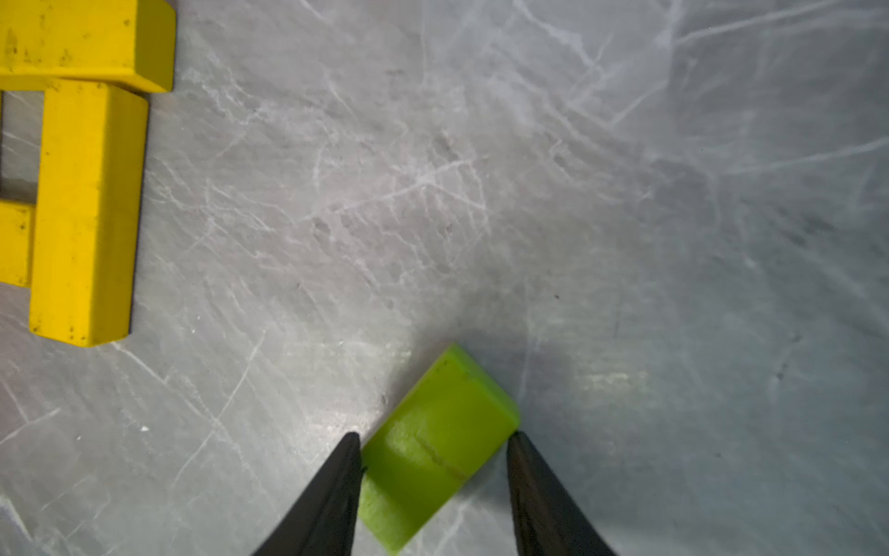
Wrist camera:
how far to the small green block at pixel <432, 462> from the fingertips
-> 3mm.
